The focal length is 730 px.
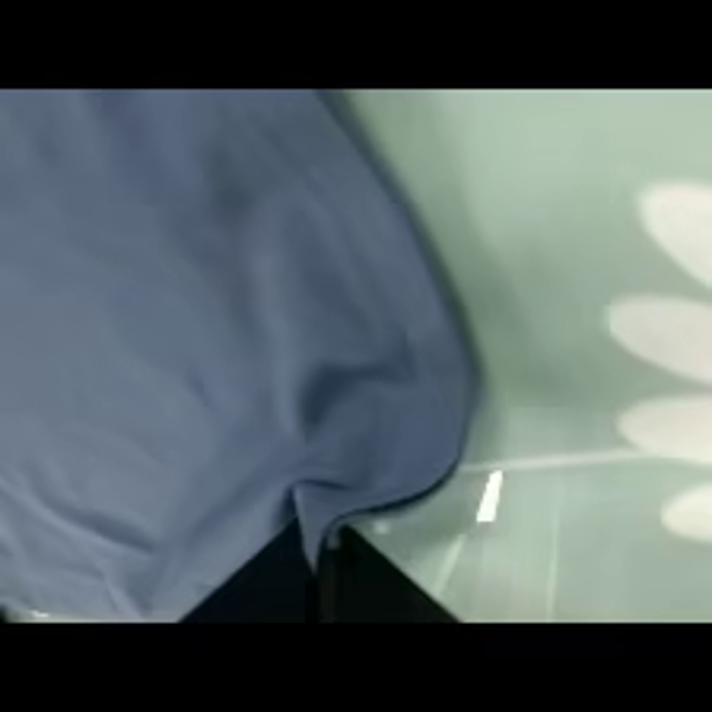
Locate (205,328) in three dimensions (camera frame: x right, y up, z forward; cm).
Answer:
(-2.7, 1.7, 18.9)

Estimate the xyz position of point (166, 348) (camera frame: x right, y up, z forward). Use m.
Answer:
(-0.039, 0.013, 0.200)

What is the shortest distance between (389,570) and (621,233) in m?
0.081

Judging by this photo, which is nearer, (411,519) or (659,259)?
(659,259)

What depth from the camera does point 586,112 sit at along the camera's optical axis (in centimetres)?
12.3

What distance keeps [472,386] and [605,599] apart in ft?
0.219

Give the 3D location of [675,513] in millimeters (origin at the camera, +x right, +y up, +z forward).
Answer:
(79, -25, 158)

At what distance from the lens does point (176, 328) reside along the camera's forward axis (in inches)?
7.66

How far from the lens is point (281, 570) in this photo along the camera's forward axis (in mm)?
155

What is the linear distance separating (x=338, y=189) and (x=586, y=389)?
0.067 meters

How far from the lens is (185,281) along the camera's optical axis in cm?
18.3

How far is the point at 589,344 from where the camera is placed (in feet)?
0.480

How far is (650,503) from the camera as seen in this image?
0.160 metres

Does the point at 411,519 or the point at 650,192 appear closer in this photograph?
the point at 650,192

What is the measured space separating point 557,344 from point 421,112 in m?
0.054

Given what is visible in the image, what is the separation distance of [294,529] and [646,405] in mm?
87

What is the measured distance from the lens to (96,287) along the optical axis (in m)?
0.200

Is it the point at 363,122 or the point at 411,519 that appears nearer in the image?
the point at 363,122

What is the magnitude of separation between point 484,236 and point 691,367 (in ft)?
0.151

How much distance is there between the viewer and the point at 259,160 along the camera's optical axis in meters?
0.156

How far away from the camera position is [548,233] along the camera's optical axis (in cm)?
13.8
